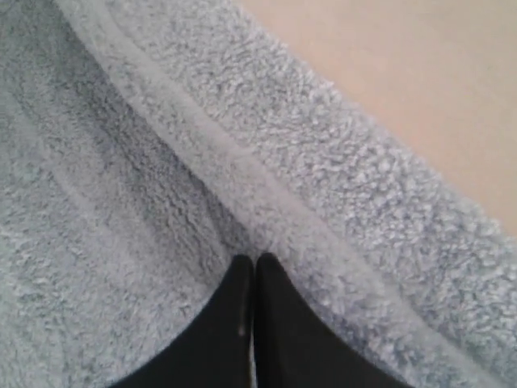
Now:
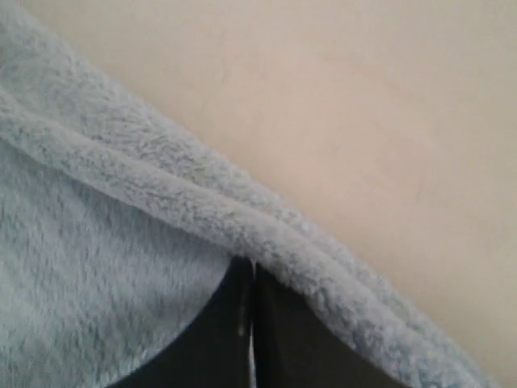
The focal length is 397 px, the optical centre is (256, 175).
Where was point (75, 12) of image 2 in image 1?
out of view
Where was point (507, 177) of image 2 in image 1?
out of view
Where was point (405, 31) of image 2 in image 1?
out of view
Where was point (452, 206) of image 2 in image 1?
out of view
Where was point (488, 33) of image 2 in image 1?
out of view
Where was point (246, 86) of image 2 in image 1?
out of view
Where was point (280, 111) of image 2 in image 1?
out of view
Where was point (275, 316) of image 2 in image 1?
on the gripper
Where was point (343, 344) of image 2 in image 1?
on the gripper
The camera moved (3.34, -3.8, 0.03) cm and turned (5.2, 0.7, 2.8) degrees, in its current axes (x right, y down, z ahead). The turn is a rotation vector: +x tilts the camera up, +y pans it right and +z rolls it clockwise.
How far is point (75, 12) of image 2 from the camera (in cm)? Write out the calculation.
Match in image 1: out of view, so can't triangulate
Depth ≈ 17.1 cm
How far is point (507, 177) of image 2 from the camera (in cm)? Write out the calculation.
Match in image 1: out of view, so can't triangulate
Depth ≈ 13.7 cm
